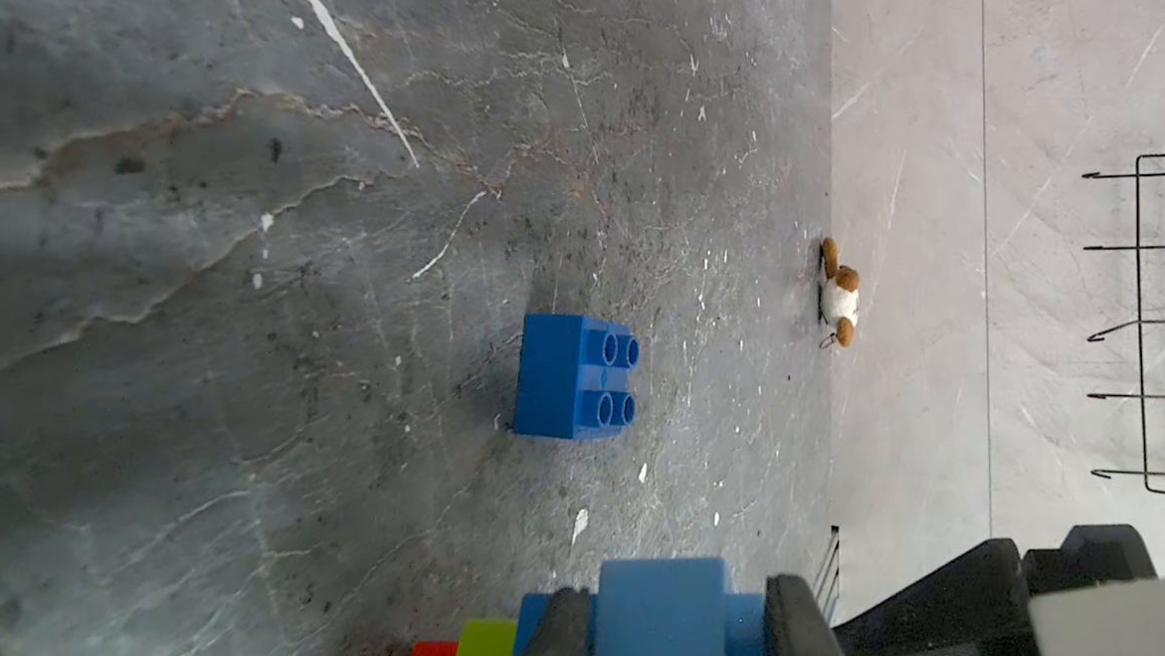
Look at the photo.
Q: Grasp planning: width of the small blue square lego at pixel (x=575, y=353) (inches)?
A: 1.3
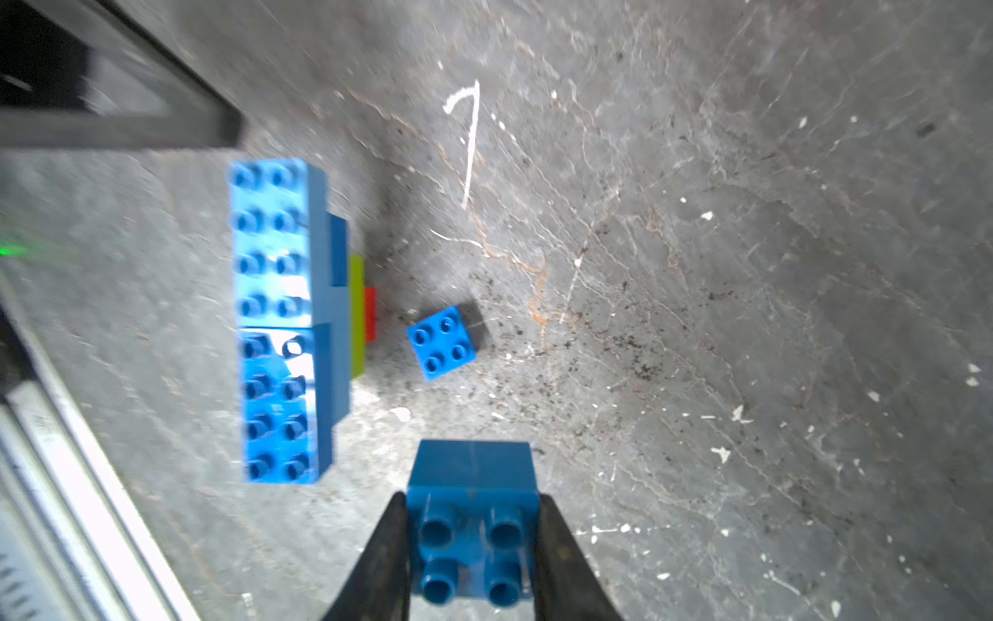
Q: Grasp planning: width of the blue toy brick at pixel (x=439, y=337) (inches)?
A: 1.3
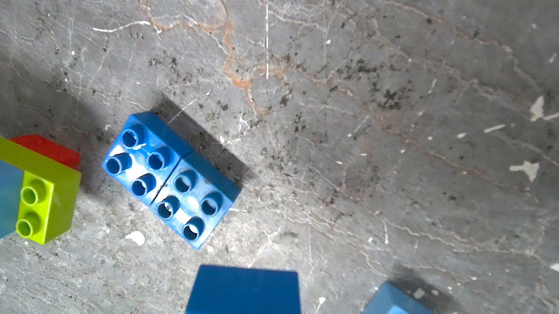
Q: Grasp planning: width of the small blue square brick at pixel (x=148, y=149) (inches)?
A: 1.2
